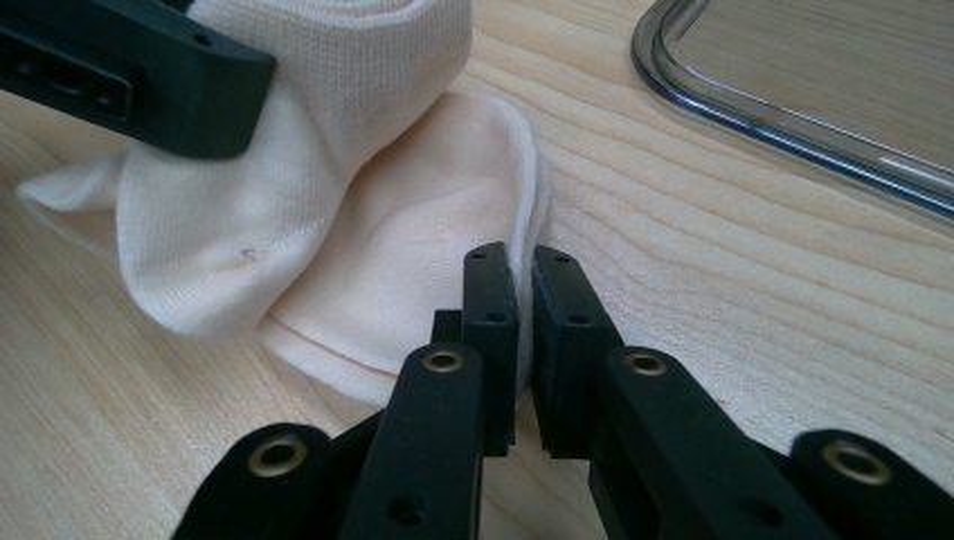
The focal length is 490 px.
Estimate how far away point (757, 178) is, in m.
0.125
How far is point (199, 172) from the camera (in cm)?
8.0
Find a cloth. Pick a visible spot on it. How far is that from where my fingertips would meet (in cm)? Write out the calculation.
Where the fingertips would meet: pixel (514, 307), depth ≈ 11.2 cm
Cloth: pixel (282, 262), depth ≈ 9.0 cm
Forward = object depth - fingertip depth = 9.0 - 11.2 = -2.2 cm
Right of the fingertips ≈ -4.4 cm
Down from the fingertips ≈ -1.0 cm
Straight-line distance = √(forward² + right² + down²) = √((-2.2)² + (-4.4)² + (-1.0)²) = 5.0 cm
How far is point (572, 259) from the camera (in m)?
0.095
